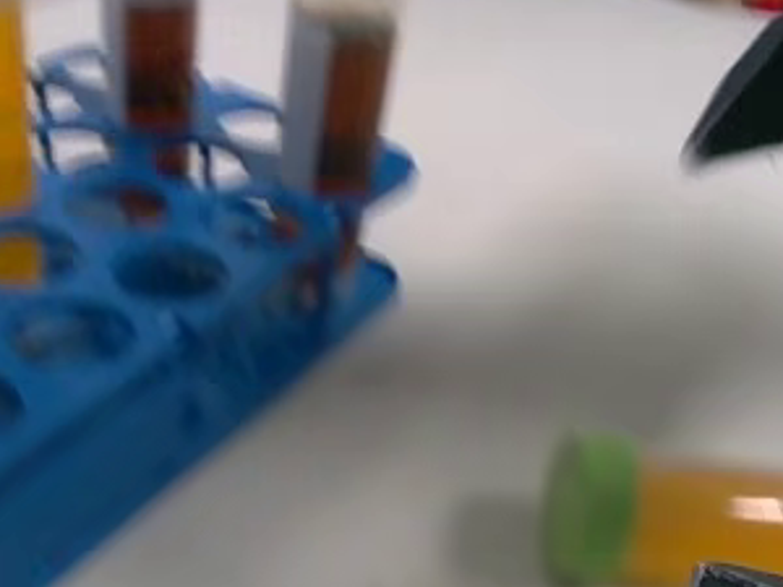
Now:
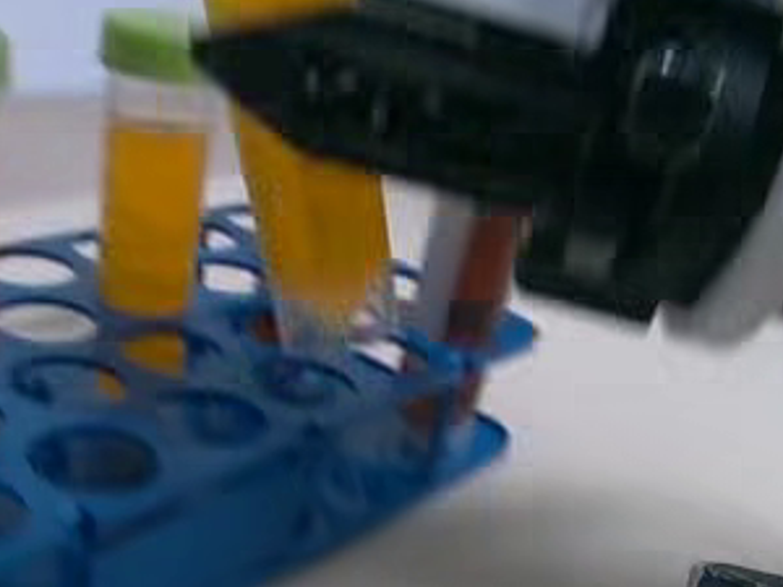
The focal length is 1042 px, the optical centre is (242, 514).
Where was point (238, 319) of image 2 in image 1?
[92, 201]
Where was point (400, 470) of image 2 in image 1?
[291, 332]
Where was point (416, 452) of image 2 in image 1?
[304, 309]
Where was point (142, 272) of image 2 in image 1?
out of view
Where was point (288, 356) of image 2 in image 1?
[149, 242]
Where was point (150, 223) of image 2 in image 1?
out of view
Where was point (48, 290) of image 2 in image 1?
out of view
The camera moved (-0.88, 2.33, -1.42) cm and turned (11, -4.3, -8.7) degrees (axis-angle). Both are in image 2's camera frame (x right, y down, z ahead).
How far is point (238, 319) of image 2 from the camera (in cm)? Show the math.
Same point in image 1: (92, 201)
Lens distortion: small
Without the rotation = (92, 201) rotated by (-11, 4.3, 8.7) degrees = (207, 398)
Parallax in y = 398 − 319 = 79 px
Pixels from centre = 398 − 514 = -116 px
Depth = (focal length × move down − pixels from centre × move ahead) / parallax = (1042 × 2.33 − (-116) × (-1.42)) / 79 = (2427.86 − 164.72) / 79 = 2263.14 / 79 = 28.6 cm
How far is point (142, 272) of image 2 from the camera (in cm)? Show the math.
Same point in image 1: out of view, so can't triangulate
Estimated depth ≈ 28.1 cm
